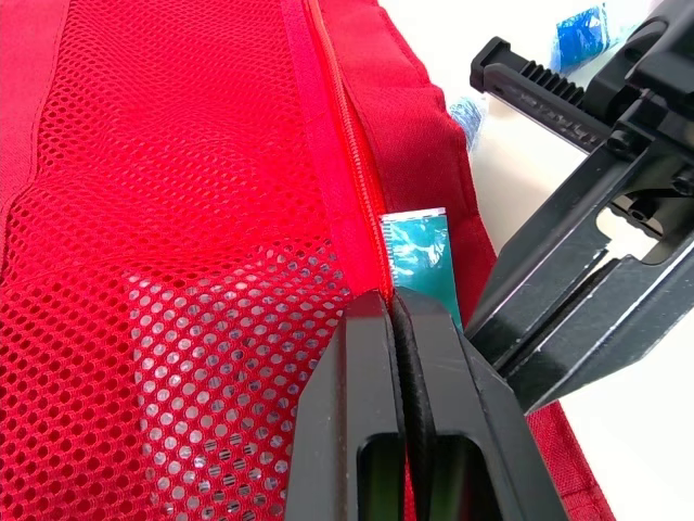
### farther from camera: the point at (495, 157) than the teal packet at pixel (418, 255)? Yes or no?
Yes

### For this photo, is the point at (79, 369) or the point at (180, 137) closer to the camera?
The point at (79, 369)

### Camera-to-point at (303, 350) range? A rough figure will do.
About 11 cm

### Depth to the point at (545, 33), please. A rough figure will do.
About 20 cm

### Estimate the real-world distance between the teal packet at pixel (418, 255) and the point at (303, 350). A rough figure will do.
About 4 cm

